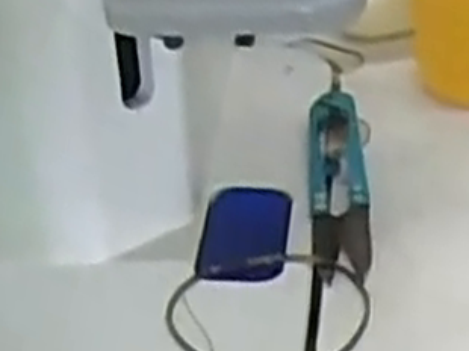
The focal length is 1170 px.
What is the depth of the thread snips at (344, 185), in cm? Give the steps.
Opposite edges: (342, 90), (353, 277)
Actual span ≈ 6.4 cm
Span in the image = √((353 − 342)² + (277 − 90)²) = 187 px
Depth = focal length × actual span / span in the image = 1170 × 6.4 / 187 = 40.0 cm
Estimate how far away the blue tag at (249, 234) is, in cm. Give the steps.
Opposite edges: (199, 239), (288, 239)
Actual span ≈ 3.0 cm
Span in the image = 288 − 199 = 89 px
Depth = focal length × actual span / span in the image = 1170 × 3.0 / 89 = 39.4 cm
